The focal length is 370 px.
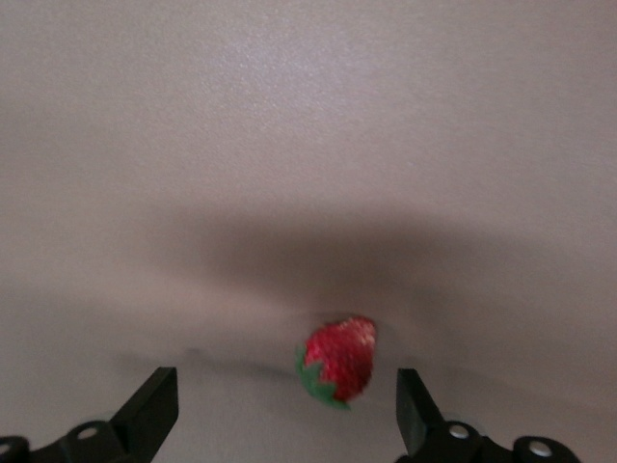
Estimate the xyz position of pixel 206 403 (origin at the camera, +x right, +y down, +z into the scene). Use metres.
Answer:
(-0.048, 0.078, 0.172)

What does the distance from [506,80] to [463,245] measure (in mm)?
64

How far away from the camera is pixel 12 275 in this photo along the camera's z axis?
16.5cm

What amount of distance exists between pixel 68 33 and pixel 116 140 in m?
0.043

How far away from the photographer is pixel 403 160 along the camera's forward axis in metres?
0.145

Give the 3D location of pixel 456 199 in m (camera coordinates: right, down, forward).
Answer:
(0.057, -0.014, 0.147)

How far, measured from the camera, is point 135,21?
0.141m

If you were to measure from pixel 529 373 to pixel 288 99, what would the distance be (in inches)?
5.99

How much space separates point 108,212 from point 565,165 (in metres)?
0.184

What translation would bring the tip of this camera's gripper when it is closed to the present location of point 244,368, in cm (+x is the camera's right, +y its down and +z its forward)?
(-2.0, -0.3, 0.3)

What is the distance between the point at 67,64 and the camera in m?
0.145

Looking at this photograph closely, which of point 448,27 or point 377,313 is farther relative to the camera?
point 377,313

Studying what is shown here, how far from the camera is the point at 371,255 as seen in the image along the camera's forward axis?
0.153 meters

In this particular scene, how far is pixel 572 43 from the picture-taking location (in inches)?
5.24

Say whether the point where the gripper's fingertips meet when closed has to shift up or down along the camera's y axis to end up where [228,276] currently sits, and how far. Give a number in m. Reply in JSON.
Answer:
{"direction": "up", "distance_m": 0.045}

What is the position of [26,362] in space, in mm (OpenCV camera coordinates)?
(-133, 59, 173)

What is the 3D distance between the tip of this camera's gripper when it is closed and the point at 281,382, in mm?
5

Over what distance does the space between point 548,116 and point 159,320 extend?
0.584ft

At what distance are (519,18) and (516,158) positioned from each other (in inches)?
1.94

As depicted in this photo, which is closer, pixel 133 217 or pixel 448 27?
pixel 448 27

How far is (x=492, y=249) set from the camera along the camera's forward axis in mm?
150

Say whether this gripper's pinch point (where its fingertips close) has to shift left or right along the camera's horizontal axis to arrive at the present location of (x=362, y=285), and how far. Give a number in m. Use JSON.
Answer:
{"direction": "right", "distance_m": 0.031}

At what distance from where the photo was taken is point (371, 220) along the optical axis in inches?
5.91

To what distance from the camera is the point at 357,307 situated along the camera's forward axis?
15.7cm
